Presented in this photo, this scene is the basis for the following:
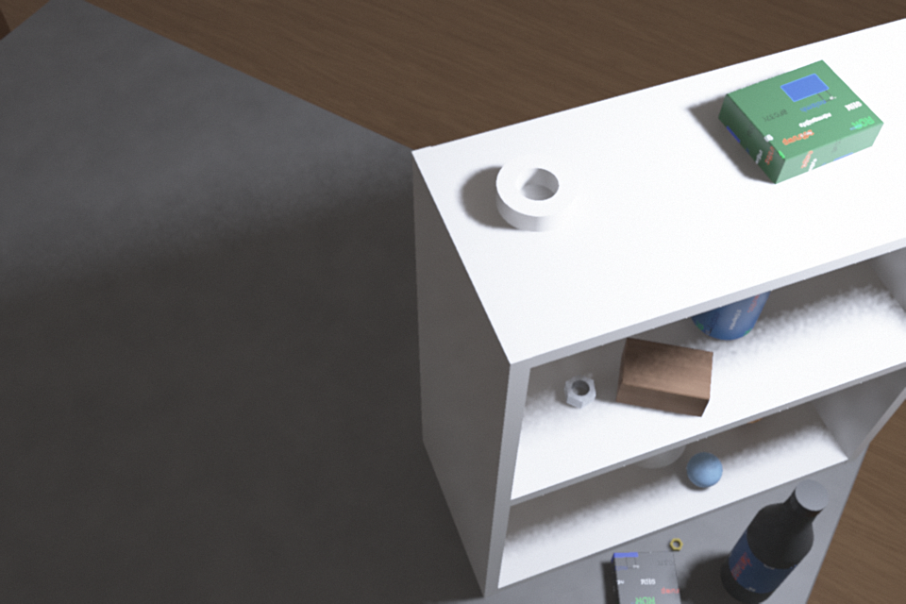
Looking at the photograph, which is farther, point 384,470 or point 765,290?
point 384,470

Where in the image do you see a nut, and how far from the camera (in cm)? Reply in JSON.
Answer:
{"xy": [583, 384], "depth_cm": 93.0}

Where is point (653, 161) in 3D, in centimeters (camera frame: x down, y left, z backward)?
(-10.8, -15.4, -76.7)

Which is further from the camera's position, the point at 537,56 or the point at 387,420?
the point at 537,56

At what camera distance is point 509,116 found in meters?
2.437

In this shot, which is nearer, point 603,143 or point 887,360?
point 603,143

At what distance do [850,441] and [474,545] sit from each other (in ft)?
1.500

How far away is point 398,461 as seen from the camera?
117.6 centimetres

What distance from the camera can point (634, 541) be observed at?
3.678 ft

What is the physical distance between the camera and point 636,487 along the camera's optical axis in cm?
114.4

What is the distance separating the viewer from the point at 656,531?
3.681 ft

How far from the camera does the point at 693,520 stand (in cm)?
113.9

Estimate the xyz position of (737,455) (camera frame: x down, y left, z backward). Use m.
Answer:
(0.179, -0.333, -1.167)

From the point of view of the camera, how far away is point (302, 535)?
112.5 centimetres

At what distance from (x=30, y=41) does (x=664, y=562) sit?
4.038ft

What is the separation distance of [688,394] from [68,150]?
3.250 ft

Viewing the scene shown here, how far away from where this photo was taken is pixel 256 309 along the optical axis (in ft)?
4.243

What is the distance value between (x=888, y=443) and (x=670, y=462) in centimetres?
100.6
